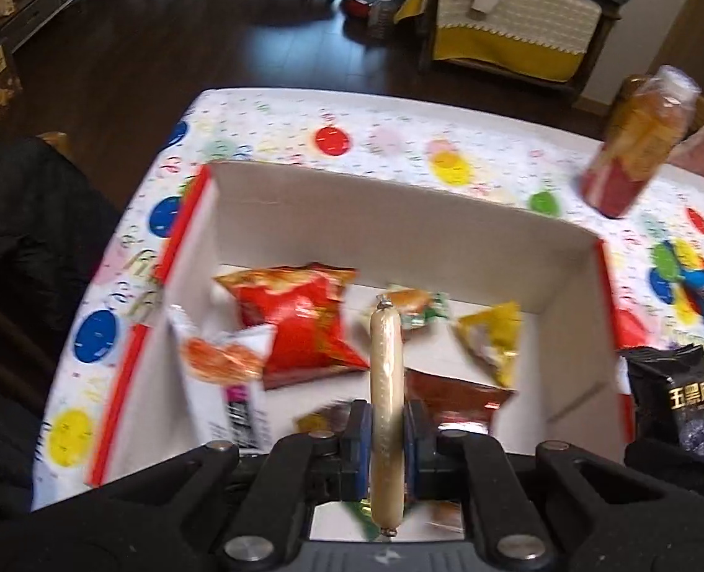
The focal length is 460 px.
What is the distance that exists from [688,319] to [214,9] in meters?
2.63

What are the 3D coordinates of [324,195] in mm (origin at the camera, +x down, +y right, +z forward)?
(-60, -18, 302)

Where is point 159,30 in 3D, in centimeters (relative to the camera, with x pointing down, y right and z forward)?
(-132.7, -102.3, 200.6)

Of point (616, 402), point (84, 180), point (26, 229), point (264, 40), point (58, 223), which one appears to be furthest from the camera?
point (264, 40)

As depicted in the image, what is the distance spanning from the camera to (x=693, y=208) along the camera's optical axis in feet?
1.70

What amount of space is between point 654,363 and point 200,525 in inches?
6.77

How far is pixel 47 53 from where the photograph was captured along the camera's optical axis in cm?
183.0

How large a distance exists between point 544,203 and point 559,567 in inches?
18.22

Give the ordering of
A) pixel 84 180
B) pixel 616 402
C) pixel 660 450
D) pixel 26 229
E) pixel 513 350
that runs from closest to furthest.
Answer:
pixel 660 450
pixel 616 402
pixel 513 350
pixel 26 229
pixel 84 180

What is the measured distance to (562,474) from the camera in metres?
0.08

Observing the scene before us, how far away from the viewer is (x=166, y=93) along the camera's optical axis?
1.68 metres

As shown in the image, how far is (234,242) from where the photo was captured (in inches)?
13.49

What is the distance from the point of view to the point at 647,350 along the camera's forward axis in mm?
167

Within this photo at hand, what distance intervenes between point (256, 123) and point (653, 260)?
0.47 metres

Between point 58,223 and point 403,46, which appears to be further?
point 403,46

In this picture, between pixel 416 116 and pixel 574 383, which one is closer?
pixel 574 383

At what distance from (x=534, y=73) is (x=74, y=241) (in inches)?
77.24

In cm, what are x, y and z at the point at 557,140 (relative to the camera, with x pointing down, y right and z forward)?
(-18.9, 26.1, 53.5)

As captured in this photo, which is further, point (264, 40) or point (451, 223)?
point (264, 40)

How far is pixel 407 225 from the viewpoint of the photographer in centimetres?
31.5

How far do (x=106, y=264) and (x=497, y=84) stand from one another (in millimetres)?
2064

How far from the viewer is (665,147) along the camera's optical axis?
37.7cm

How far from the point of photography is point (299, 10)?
88.64 inches
